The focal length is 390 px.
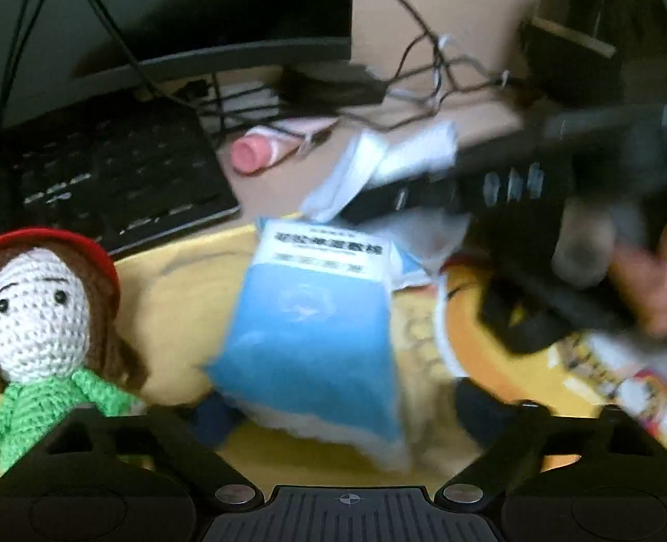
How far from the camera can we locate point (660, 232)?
121 millimetres

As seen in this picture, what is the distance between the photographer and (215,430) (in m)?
0.12

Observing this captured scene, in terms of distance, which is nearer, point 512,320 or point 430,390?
point 430,390

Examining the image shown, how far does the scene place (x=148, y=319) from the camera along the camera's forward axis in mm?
184

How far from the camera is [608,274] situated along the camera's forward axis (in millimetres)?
145

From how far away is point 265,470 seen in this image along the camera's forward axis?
0.443 feet

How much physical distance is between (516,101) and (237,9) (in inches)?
18.79

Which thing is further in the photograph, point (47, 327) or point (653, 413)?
point (653, 413)

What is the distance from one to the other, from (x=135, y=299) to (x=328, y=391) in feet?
0.43

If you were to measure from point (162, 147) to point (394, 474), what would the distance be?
236mm

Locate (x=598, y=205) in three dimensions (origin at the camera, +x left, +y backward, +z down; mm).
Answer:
(-113, -137, -29)

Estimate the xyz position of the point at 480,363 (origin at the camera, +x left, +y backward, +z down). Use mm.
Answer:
(-72, -177, 45)

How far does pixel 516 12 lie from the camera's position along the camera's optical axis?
17.46 inches

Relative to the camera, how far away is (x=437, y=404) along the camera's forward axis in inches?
6.35

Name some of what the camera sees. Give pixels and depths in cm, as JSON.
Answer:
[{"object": "blue-and-white soft pack", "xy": [312, 329], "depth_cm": 13.2}, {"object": "yellow printed cloth", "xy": [183, 308], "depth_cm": 19.2}, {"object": "crochet doll", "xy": [38, 308], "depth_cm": 11.5}]

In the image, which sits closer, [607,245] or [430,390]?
[607,245]

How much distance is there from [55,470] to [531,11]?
69.5 centimetres

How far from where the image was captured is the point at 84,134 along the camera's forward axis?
0.22 m
